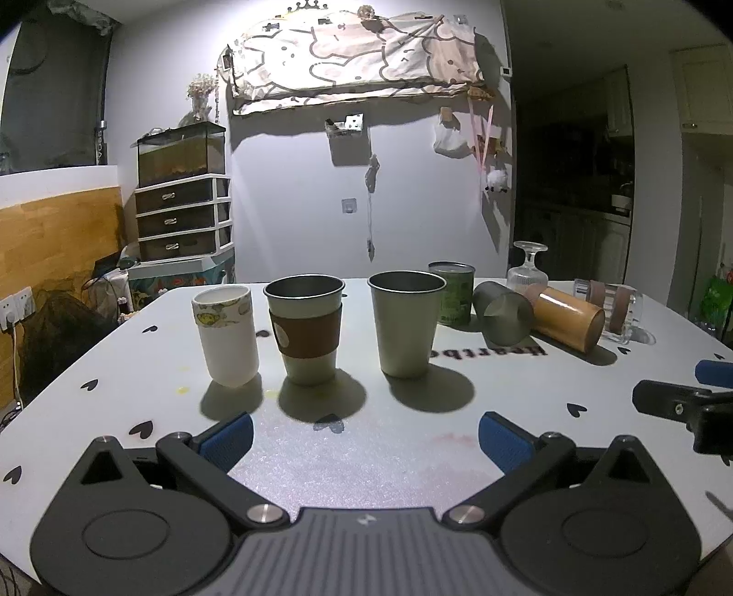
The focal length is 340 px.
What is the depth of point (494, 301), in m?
0.431
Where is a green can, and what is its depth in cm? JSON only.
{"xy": [456, 299], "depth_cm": 47.9}
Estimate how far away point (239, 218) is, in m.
1.211
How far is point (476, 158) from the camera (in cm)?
112.0
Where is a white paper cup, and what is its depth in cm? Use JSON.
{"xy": [406, 299], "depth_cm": 31.7}
